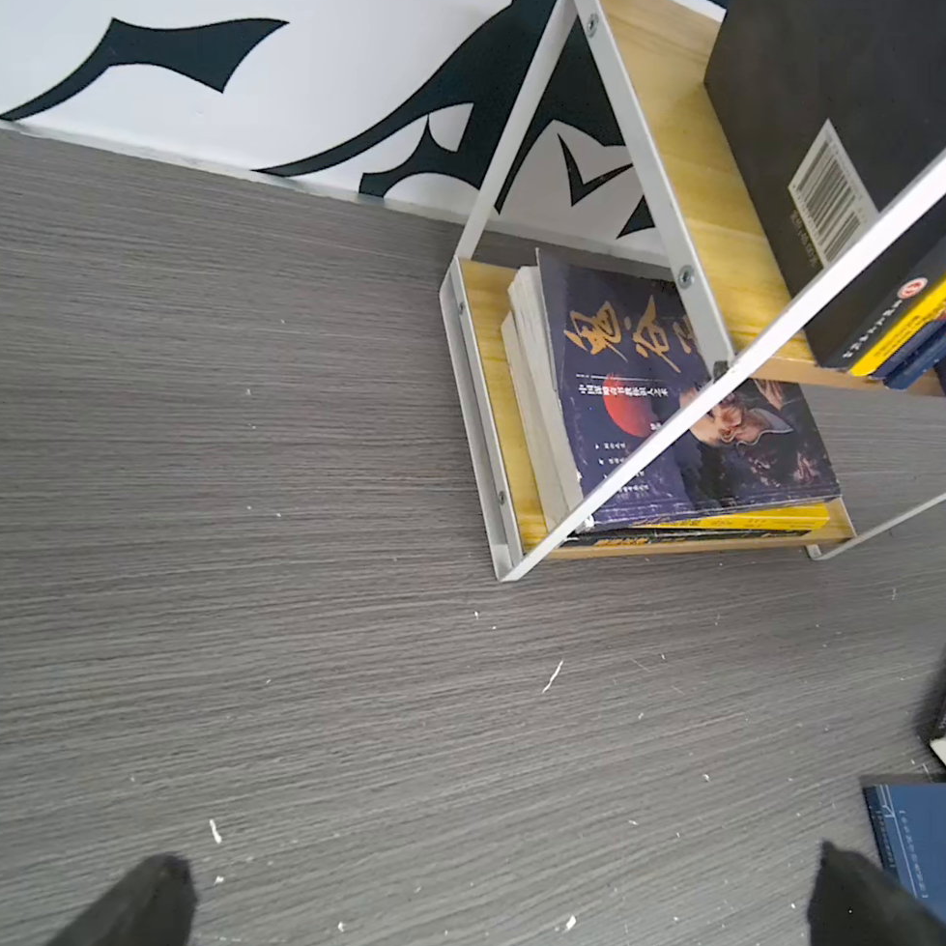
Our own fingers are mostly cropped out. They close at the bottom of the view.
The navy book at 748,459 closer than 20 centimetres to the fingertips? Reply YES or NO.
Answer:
NO.
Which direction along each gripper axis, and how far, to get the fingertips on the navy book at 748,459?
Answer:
15.7 centimetres to the right; 5.6 centimetres down; 31.2 centimetres forward.
